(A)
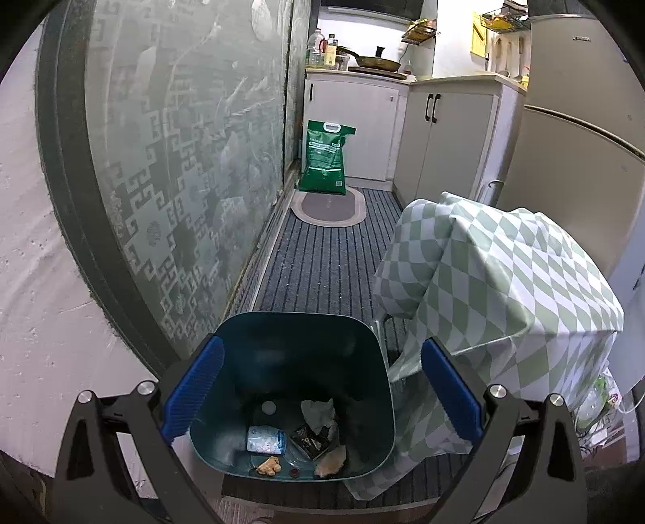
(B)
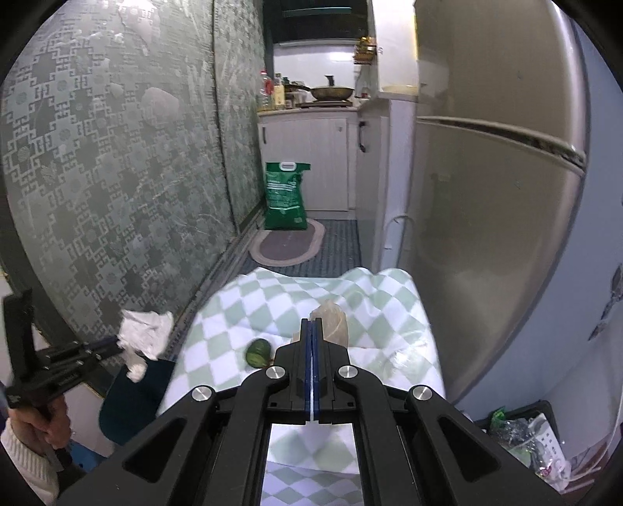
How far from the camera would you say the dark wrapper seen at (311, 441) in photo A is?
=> 0.399 m
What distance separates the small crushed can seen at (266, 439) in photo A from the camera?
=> 0.396 m
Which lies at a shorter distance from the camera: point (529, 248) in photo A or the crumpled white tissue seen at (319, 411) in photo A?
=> point (529, 248) in photo A
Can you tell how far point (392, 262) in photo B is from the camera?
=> 0.645 m
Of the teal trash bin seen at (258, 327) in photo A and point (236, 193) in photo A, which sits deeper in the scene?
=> point (236, 193) in photo A
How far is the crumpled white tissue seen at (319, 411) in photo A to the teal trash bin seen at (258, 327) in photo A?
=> 0.248 m
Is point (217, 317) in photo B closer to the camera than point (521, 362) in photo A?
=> nope
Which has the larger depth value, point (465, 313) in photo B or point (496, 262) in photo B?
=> point (465, 313) in photo B
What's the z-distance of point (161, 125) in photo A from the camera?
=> 0.205 m
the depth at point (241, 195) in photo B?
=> 1.246 m
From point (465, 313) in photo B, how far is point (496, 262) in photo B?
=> 0.096 m
